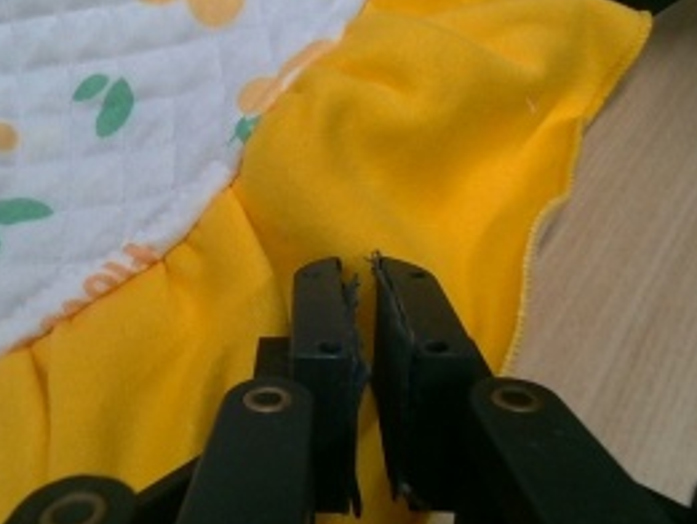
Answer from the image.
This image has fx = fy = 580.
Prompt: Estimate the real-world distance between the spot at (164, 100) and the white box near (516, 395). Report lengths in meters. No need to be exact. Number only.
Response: not in this picture

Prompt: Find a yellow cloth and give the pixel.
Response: (428, 129)

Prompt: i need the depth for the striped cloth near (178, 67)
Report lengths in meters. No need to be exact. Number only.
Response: not found

